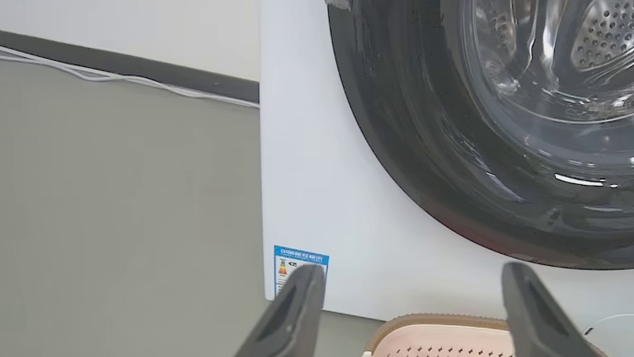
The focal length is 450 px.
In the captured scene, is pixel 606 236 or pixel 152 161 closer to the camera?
pixel 606 236

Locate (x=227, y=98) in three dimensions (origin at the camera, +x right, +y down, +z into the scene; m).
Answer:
(-0.185, -0.167, 1.040)

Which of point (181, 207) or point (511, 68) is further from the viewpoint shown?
point (181, 207)

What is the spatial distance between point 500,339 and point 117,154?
2.326ft

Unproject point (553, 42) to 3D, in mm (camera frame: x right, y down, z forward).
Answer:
(205, -121, 371)

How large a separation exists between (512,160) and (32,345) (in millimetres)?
599

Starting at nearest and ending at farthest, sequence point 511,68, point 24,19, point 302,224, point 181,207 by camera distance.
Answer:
point 511,68 < point 302,224 < point 181,207 < point 24,19

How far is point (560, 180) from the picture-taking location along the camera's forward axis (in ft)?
1.33

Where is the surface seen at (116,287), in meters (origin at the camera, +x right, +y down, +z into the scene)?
(-0.267, 0.149, 0.669)

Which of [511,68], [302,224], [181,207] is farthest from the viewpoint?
[181,207]

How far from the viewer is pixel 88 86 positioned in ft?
3.36

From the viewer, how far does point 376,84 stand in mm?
388

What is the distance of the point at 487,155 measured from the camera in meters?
0.41

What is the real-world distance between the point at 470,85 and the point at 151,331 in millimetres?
497

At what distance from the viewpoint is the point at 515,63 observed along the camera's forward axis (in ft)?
1.26

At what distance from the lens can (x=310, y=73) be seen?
42.3 centimetres

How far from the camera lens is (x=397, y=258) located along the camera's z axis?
21.43 inches

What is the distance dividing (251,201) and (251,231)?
0.218 feet

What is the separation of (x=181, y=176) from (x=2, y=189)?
25.5cm

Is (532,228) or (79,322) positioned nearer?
(532,228)

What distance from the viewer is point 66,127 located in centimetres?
91.8

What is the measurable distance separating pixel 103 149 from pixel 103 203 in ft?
0.45

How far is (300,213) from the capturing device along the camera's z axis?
54.1 centimetres
